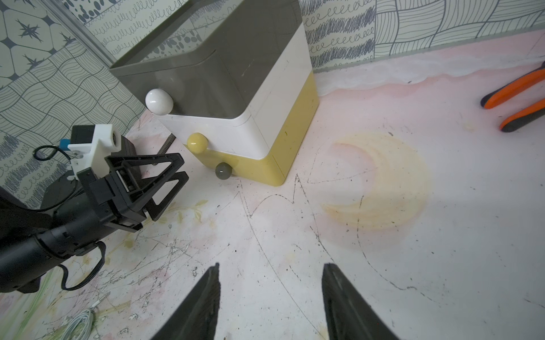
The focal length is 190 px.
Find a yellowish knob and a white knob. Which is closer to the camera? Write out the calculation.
Yellowish knob: at (197, 142), depth: about 27.0 cm
White knob: at (159, 103), depth: about 22.0 cm
Compare the depths: 22.0 < 27.0
Closer: white knob
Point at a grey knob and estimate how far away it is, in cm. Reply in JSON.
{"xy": [224, 170], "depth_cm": 31.9}
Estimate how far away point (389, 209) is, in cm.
23.9
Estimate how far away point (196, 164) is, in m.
0.43
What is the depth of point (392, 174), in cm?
26.0
